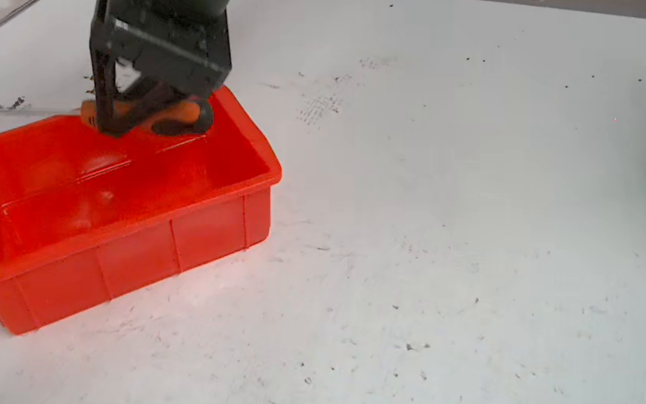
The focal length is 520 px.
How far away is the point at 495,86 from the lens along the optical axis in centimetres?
49.3

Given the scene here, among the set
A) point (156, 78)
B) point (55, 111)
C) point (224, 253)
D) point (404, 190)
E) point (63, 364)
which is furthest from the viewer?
point (55, 111)

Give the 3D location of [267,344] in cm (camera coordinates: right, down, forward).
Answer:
(-3.4, 7.6, 30.4)

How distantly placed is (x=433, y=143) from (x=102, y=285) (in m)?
0.270

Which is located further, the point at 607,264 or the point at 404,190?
the point at 404,190

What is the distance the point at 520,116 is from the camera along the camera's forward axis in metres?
0.463

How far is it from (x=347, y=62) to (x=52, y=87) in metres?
0.290

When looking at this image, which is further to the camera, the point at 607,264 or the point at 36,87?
the point at 36,87

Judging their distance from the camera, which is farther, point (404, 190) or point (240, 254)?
point (404, 190)

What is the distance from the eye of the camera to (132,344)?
295 millimetres

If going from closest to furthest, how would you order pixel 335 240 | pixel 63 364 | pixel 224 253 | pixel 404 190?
1. pixel 63 364
2. pixel 224 253
3. pixel 335 240
4. pixel 404 190

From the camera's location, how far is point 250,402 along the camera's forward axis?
0.916 feet

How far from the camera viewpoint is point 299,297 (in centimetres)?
32.7

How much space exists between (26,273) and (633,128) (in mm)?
443

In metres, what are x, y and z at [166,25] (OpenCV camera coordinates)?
(-0.070, -0.074, 0.222)

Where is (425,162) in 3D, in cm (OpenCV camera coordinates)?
(7.2, -2.8, 41.8)

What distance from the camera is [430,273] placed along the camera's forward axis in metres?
0.348

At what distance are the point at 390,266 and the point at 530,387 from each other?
0.093m

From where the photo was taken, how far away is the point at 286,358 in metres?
0.299

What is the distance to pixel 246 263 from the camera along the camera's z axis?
34.1cm

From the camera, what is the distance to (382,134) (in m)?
0.439

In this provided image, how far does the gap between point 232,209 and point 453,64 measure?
0.290 metres

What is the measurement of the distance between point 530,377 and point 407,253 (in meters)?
0.091
